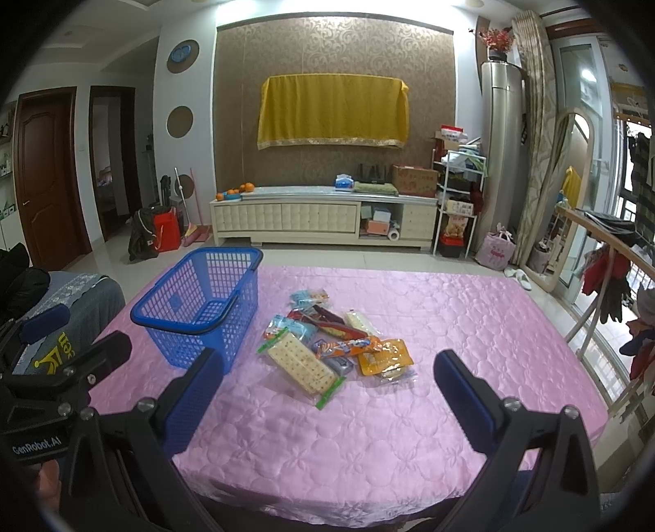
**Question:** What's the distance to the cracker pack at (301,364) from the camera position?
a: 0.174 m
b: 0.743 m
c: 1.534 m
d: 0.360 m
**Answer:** d

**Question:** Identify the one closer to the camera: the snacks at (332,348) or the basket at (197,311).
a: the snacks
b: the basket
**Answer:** a

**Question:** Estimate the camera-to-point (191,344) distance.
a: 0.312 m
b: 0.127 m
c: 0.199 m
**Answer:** a

